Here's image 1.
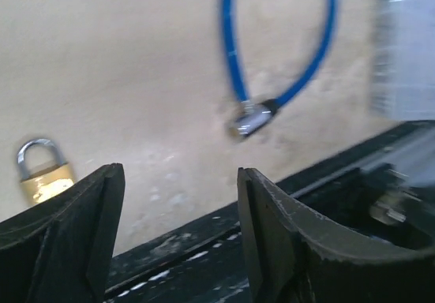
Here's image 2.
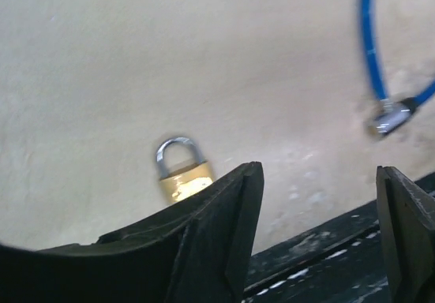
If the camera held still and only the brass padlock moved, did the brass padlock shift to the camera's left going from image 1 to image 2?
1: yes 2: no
2
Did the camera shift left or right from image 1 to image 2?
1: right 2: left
2
